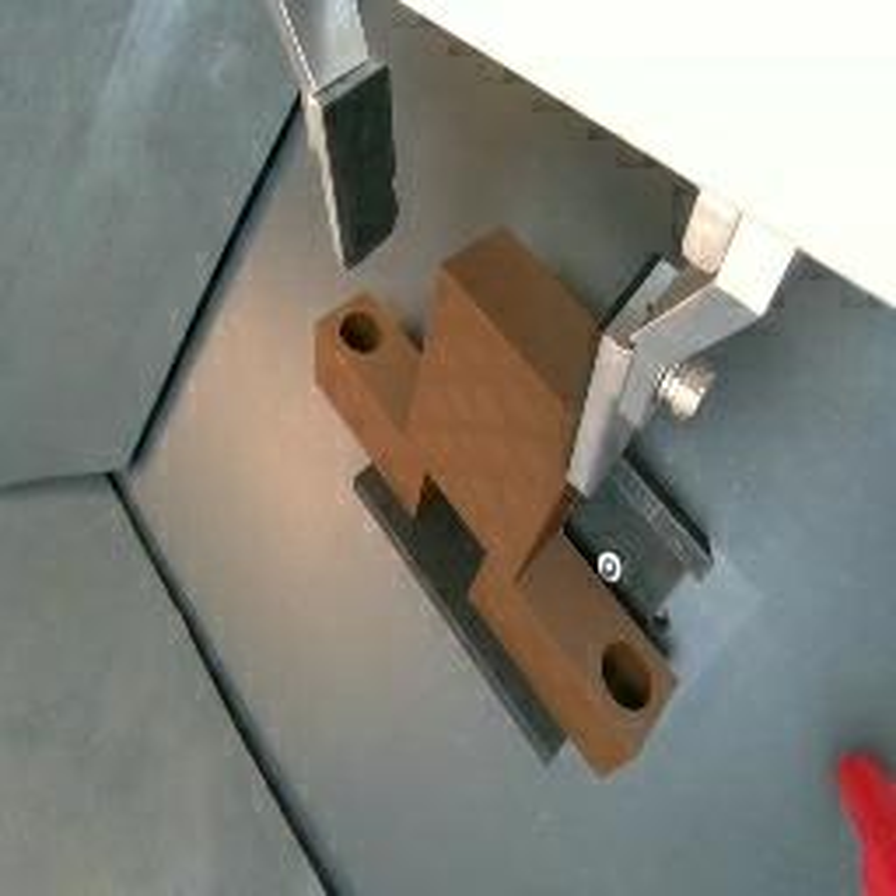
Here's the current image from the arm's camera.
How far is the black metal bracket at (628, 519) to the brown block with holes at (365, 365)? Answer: Around 12.0 centimetres.
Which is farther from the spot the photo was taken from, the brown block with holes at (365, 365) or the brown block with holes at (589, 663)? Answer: The brown block with holes at (365, 365).
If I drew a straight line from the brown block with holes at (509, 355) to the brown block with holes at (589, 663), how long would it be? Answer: Around 9.3 centimetres.
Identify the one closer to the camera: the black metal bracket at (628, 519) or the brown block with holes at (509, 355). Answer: The brown block with holes.
